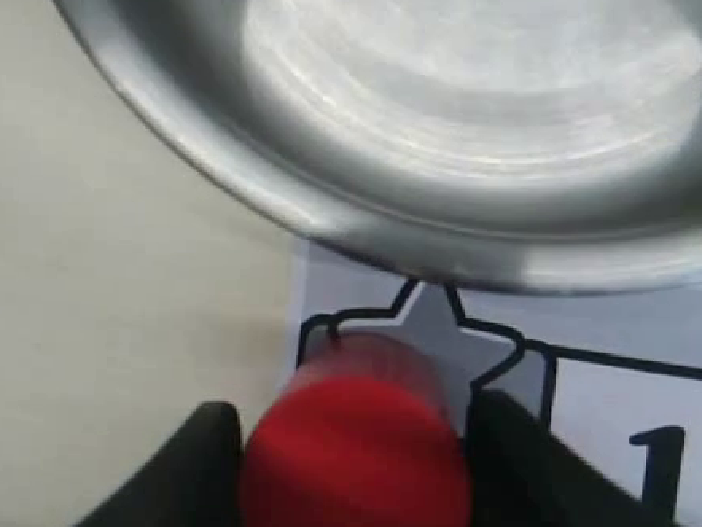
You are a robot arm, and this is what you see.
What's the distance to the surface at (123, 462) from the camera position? 16.8 cm
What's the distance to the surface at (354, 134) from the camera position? 16.3 cm
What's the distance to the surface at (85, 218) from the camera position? 16.7 cm
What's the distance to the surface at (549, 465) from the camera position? 9.2 cm
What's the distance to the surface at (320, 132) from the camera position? 16.2 cm
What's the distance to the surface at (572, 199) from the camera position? 15.8 cm
